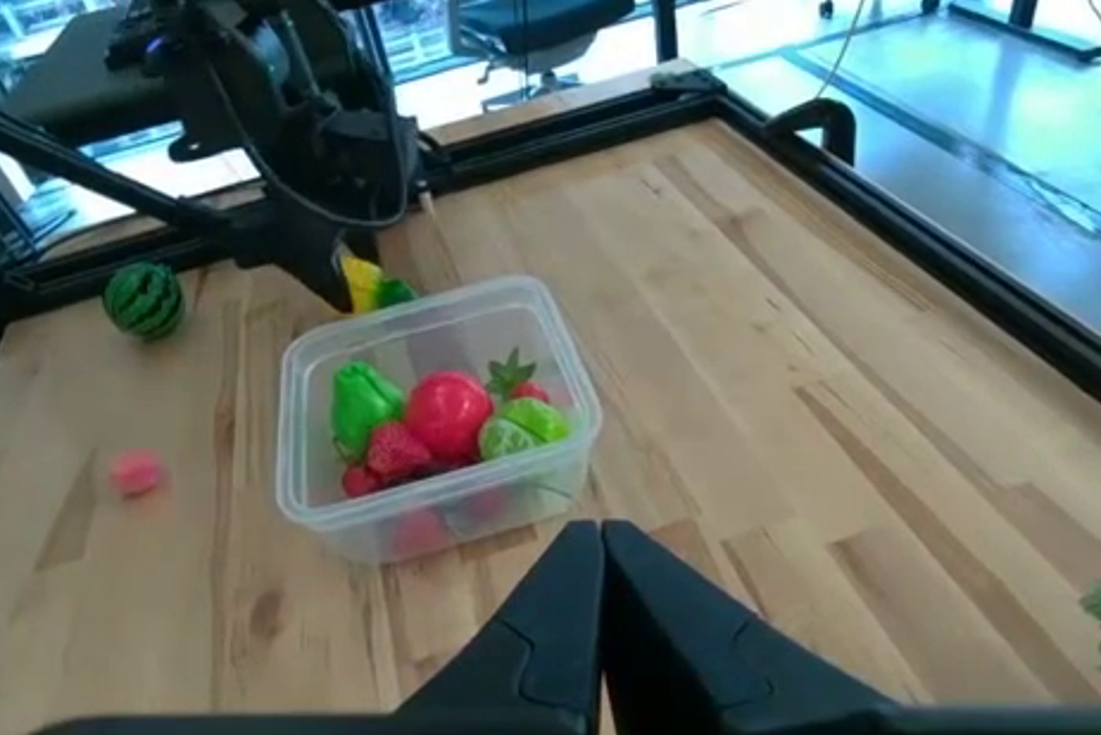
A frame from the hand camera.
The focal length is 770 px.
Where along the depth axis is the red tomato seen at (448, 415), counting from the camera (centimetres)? 43.9 cm
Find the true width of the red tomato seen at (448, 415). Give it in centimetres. 4.7 cm
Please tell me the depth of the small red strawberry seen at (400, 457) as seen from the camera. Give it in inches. 17.4 in
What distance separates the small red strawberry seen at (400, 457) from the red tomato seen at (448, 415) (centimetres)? 3.7 cm
